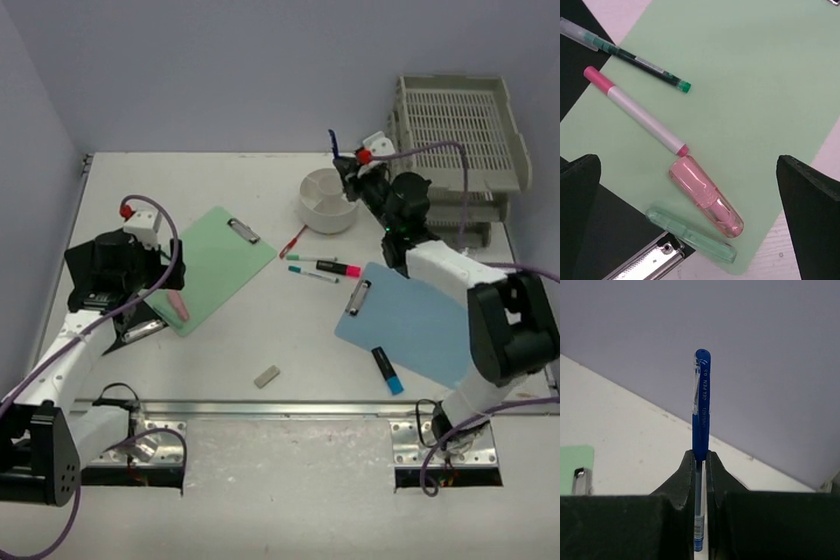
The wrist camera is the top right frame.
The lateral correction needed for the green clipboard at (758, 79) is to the right.
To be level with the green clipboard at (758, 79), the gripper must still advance 13.9 cm.
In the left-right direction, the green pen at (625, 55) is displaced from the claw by 6.4 cm left.
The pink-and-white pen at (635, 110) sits 14.1 cm from the gripper's fingertips.
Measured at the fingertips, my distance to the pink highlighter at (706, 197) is 11.9 cm.
